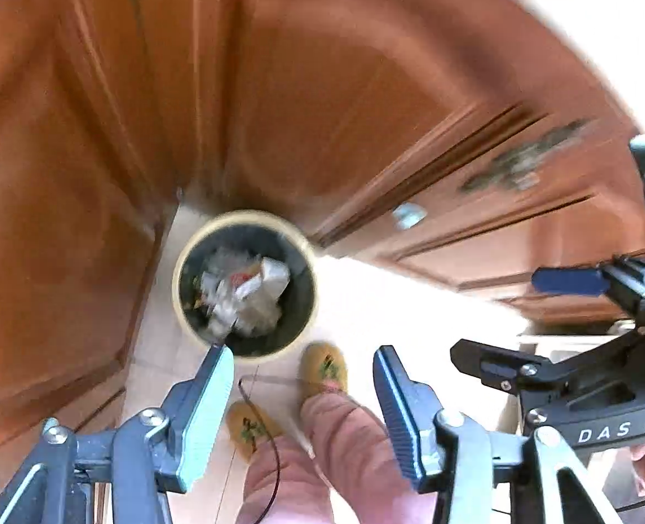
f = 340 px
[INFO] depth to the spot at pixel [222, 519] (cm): 62.8
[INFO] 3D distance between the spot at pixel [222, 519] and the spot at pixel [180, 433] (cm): 82.8
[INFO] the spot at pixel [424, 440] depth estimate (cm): 7.1
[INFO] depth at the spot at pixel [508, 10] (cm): 13.4
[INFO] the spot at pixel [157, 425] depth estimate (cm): 7.3
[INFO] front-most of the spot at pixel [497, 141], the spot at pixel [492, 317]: spot at pixel [497, 141]
